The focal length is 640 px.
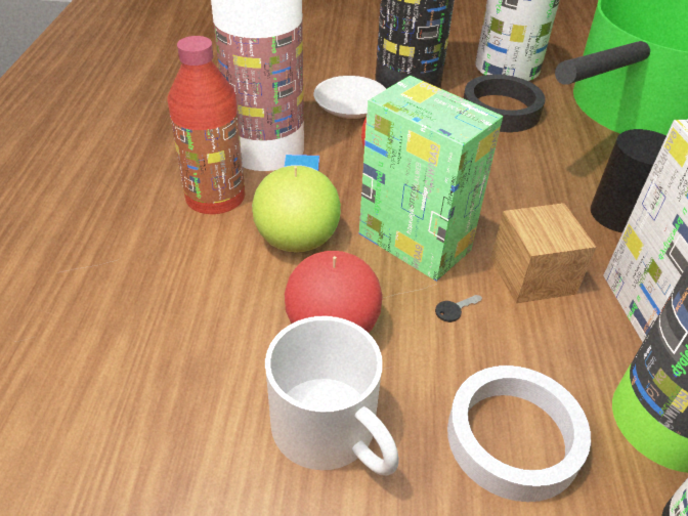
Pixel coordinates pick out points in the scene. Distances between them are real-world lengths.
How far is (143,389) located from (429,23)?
20.60 inches

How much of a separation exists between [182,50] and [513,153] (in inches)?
15.56

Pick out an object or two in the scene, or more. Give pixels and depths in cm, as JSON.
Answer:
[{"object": "cylinder", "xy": [625, 177], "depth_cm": 61.7}, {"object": "bowl", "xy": [347, 95], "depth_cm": 82.4}]

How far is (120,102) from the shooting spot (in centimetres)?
80.3

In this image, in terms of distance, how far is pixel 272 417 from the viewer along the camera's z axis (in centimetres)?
45.0

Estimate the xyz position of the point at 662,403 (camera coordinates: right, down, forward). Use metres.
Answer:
(0.217, 0.099, 0.441)

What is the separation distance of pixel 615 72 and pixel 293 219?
1.463 feet

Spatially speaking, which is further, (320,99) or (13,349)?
(320,99)

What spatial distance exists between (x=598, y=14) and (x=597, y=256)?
32.4 centimetres

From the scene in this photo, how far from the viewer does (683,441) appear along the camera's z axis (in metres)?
0.446

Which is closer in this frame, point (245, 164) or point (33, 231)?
point (33, 231)

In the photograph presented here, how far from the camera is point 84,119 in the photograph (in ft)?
2.539

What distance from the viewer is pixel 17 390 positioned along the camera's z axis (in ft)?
1.629

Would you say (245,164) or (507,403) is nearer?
(507,403)

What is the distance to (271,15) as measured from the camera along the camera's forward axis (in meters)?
0.591

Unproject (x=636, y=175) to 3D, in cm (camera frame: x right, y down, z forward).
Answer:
(27.5, -7.8, 60.9)

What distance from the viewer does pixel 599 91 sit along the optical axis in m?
0.784

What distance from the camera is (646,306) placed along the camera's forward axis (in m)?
0.543
